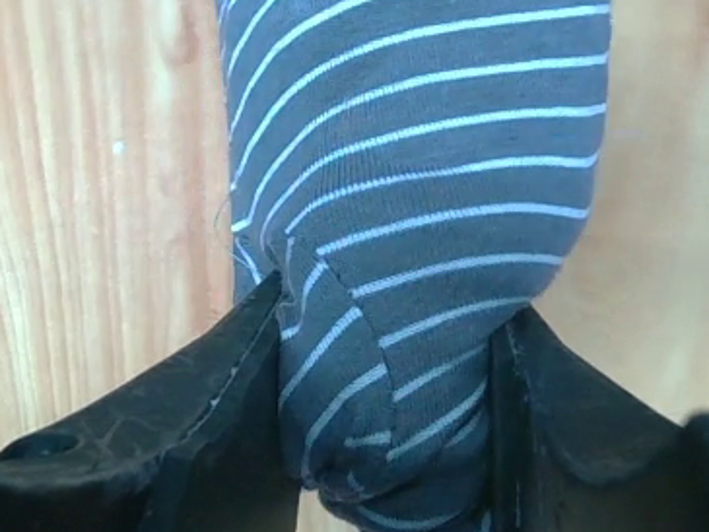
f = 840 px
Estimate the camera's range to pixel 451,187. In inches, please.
4.0 in.

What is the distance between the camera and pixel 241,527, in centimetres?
10.0 cm.

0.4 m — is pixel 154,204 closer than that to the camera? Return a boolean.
True

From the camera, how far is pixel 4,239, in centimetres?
22.8 cm.

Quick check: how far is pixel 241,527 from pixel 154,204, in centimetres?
14.1 cm.

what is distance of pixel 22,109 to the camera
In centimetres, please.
22.0 cm.

